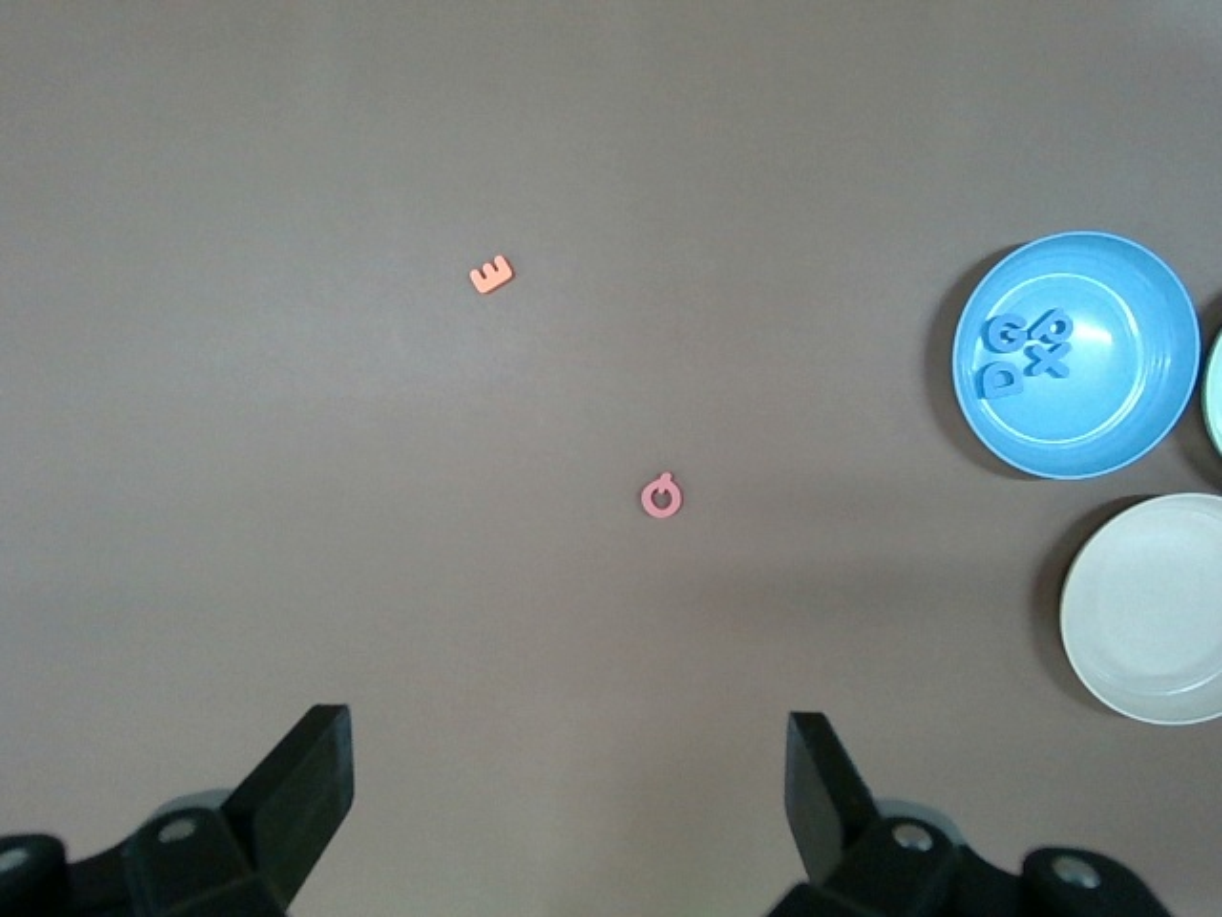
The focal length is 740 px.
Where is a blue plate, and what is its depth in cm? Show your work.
Position in the image: (1075, 358)
Endpoints: (1075, 232), (1075, 478)
Apparent size = 478 − 232 = 246 px
Actual size ≈ 19.8 cm
Depth = focal length × actual size ÷ apparent size = 740 × 19.8 ÷ 246 = 59.6 cm
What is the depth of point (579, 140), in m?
0.607
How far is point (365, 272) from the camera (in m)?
0.620
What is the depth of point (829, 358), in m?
0.620
